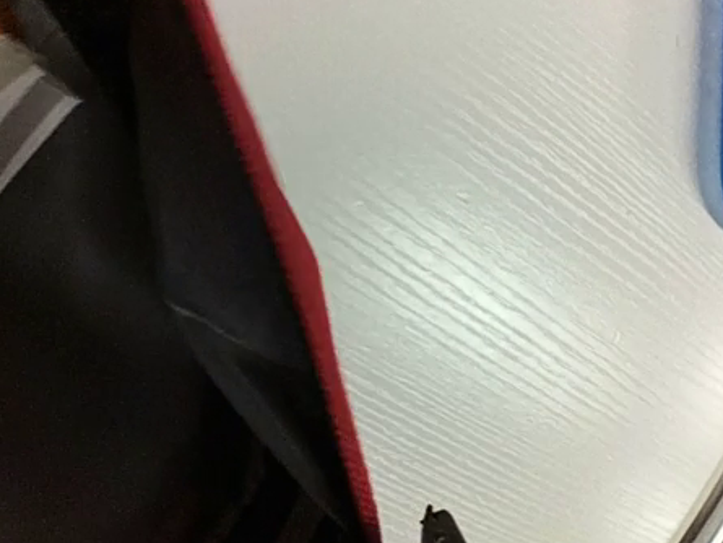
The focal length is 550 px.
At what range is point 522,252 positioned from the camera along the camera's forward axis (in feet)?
0.623

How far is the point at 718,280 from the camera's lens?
0.688 ft

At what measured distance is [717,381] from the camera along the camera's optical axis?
0.216 meters

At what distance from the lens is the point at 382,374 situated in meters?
0.185

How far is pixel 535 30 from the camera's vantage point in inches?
7.19

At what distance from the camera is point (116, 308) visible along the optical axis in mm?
159

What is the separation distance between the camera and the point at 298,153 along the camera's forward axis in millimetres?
172

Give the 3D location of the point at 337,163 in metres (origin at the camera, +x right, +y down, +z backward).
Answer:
(-0.008, -0.035, -0.175)

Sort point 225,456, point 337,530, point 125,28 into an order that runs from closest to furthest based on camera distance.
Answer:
point 337,530 < point 125,28 < point 225,456

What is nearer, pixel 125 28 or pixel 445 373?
pixel 125 28

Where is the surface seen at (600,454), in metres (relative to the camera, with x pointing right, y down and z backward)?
(0.098, 0.077, -0.206)

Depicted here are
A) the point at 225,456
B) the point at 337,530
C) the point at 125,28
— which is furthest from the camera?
the point at 225,456

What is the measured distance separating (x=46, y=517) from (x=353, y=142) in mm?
169

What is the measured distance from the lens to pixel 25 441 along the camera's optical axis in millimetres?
157

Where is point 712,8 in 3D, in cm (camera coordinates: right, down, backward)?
(15.9, -11.9, -19.6)

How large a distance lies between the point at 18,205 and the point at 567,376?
20.0cm

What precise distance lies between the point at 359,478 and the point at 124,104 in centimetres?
12.8

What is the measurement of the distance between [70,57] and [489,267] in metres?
0.155

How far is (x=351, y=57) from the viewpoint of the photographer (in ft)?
0.564

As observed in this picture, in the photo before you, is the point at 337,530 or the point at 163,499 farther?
the point at 163,499

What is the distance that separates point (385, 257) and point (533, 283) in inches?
2.19

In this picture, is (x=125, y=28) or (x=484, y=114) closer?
(x=125, y=28)

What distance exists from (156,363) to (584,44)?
0.620 ft
